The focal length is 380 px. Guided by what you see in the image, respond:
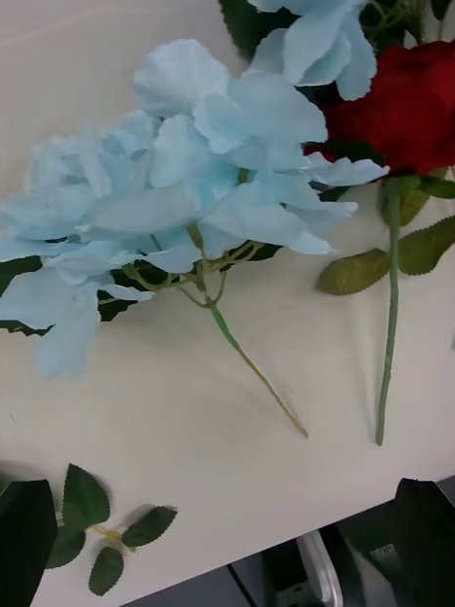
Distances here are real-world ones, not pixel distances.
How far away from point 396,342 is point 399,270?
65 mm

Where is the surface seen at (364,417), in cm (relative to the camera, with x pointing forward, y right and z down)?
(33.8, 12.2, 10.1)

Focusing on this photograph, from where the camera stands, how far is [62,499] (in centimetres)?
27.7

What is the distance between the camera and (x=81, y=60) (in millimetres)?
188

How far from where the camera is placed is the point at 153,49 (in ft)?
0.640

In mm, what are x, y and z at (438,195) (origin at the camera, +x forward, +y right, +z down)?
(214, 120, -61)

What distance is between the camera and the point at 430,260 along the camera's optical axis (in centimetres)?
26.3

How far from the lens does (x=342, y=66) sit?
0.159m

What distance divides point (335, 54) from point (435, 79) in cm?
5.6

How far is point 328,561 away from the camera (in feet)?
1.844

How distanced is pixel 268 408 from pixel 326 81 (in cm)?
22.7

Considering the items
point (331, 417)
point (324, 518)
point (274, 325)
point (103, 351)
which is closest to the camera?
point (103, 351)

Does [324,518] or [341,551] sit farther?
[341,551]

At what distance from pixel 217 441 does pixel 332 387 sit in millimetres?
103

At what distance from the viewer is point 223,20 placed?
19.9 cm

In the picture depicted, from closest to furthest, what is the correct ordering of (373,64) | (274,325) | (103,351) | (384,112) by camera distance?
(373,64) → (384,112) → (103,351) → (274,325)

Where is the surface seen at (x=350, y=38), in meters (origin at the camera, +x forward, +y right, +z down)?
(0.154, 0.050, -0.109)

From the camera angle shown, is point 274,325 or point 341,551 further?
point 341,551

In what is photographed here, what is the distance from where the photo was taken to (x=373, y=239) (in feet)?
0.901

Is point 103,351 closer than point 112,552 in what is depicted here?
Yes

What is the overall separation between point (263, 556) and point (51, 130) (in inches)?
69.11

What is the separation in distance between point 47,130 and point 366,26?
169mm

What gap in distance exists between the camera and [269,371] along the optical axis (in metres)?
0.289
